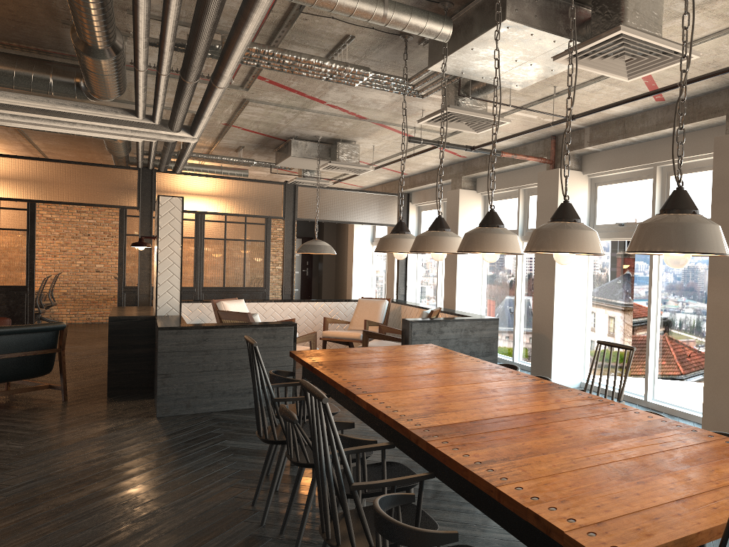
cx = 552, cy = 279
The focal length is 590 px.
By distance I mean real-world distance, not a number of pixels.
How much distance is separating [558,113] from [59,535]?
16.8 feet

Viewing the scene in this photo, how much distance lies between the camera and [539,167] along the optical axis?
810 centimetres

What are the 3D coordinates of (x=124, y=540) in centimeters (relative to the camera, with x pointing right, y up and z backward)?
(-222, -135, -308)

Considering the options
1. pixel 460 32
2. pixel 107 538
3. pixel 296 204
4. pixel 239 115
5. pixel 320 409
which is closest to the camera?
pixel 320 409

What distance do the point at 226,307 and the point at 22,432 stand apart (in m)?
3.15

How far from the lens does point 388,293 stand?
11998 millimetres

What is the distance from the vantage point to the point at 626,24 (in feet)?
10.6

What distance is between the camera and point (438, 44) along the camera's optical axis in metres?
4.05

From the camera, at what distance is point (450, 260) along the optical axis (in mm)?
9613

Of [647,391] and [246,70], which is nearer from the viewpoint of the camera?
[246,70]

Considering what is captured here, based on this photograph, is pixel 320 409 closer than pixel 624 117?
Yes

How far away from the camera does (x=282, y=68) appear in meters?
4.33

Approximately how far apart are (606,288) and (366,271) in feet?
28.5

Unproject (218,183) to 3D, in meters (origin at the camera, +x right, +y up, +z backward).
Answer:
(-5.22, 1.50, -9.25)

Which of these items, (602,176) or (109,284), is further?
(109,284)

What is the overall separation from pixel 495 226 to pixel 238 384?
405 centimetres

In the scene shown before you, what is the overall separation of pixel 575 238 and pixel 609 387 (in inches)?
192

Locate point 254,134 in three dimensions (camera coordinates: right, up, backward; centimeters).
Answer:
(-396, 192, -785)

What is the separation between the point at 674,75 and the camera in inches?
192

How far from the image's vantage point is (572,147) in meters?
7.05

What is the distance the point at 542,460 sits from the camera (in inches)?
85.2

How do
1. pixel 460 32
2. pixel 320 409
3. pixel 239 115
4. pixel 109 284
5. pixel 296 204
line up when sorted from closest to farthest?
pixel 320 409, pixel 460 32, pixel 239 115, pixel 296 204, pixel 109 284

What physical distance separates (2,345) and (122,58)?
3245mm
